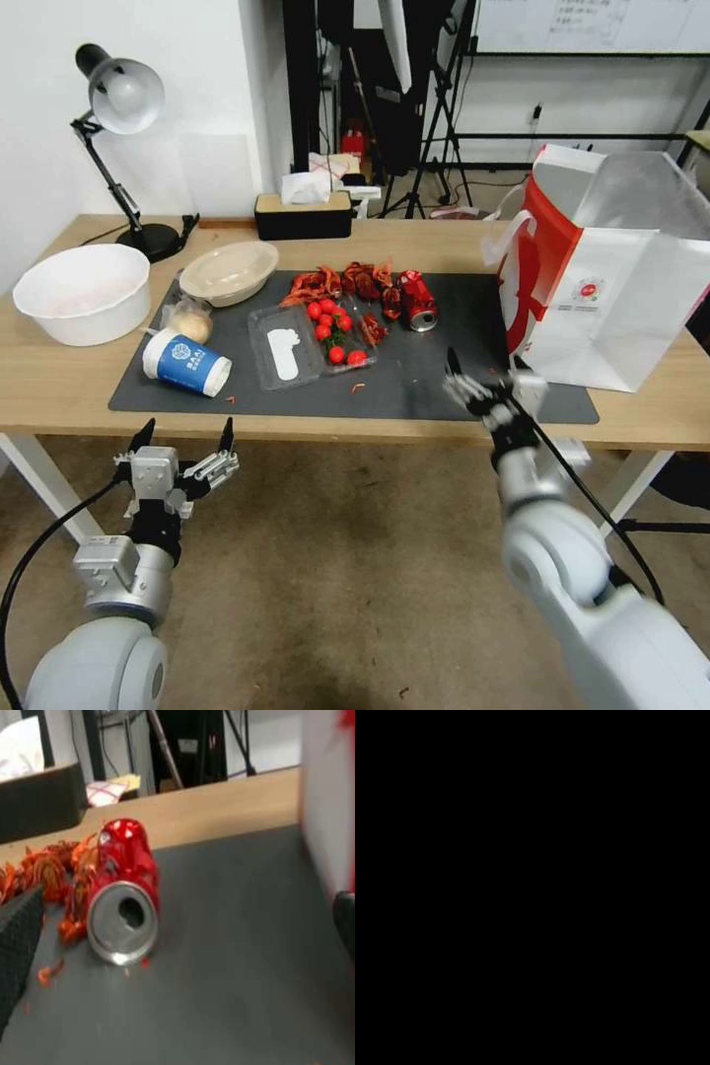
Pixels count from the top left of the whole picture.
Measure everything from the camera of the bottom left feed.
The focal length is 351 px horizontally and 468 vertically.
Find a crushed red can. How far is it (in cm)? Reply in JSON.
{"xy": [125, 892], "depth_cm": 25.7}
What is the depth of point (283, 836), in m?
0.409
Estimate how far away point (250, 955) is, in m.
0.253
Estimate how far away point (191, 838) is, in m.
0.458
